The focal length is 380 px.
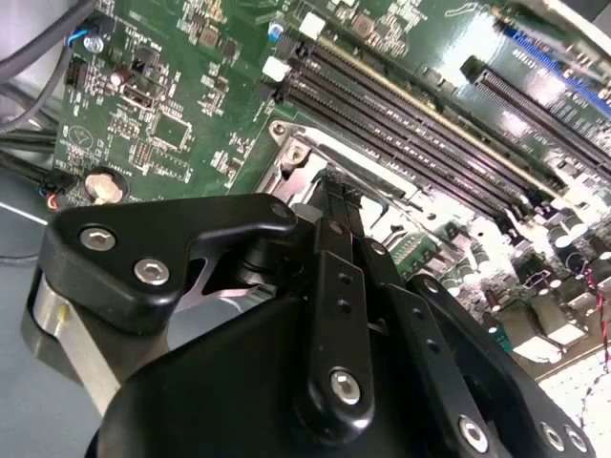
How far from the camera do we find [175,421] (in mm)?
53

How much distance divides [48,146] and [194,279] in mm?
171

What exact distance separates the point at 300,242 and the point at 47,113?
0.566 feet

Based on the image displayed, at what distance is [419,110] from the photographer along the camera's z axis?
0.548 feet

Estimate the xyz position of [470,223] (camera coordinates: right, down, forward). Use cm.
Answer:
(9.1, -0.2, 20.7)

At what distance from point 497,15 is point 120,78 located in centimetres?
15.5

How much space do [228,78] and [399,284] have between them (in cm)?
11.9

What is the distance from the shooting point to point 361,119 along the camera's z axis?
0.173m

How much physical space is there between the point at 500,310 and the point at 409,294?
0.600 ft

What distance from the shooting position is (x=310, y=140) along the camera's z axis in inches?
7.14

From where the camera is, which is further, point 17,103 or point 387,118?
point 17,103

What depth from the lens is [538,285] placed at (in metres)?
0.221

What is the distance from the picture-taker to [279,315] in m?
0.081

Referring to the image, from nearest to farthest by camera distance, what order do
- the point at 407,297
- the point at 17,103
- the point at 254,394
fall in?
the point at 254,394 → the point at 407,297 → the point at 17,103

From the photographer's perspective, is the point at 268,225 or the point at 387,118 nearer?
the point at 268,225

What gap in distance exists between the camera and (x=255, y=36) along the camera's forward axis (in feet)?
0.515

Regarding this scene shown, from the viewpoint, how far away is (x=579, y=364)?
0.215 m

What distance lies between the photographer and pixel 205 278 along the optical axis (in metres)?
0.098

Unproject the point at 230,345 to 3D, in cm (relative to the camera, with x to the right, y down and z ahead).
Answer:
(-1.3, 2.2, 6.9)

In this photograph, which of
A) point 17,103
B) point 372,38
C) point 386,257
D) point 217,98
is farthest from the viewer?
point 17,103

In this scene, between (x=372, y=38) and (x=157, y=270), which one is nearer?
(x=157, y=270)

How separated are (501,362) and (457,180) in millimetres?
116

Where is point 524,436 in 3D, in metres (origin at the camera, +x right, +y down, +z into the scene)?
(0.045, 0.042, 0.076)
